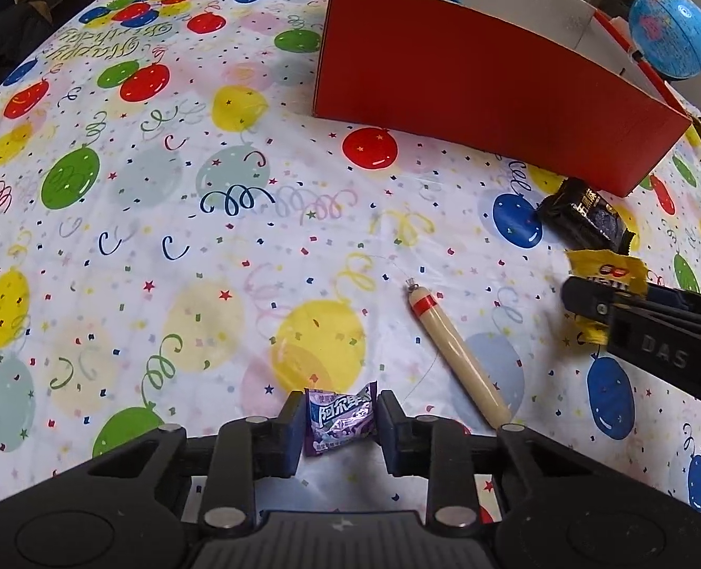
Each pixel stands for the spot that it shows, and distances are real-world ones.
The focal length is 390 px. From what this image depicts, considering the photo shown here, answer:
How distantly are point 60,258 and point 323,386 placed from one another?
0.162 m

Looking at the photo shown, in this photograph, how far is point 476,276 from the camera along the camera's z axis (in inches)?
8.54

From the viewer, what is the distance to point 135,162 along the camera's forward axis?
215 mm

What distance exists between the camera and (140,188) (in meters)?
0.206

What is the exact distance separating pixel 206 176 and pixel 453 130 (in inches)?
6.63

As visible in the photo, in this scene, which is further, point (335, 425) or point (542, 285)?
point (542, 285)

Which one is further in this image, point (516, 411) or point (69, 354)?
point (516, 411)

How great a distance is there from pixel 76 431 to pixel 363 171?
21.5 centimetres

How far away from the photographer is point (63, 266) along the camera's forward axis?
17.5cm

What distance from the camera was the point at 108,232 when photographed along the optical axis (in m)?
0.190

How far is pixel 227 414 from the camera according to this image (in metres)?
0.159

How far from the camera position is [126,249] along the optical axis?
18.7cm

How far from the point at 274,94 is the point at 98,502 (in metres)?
0.275

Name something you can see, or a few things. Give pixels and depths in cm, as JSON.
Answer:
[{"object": "cream sausage stick", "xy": [455, 353], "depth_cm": 18.4}, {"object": "small purple candy packet", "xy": [340, 422], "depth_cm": 14.8}]

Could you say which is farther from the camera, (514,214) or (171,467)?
(514,214)

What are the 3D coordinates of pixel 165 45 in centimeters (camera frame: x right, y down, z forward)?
(-16.6, -22.1, 28.3)

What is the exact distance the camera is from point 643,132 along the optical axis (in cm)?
21.6

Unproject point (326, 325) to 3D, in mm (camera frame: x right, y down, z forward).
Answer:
(-11, 19, 187)
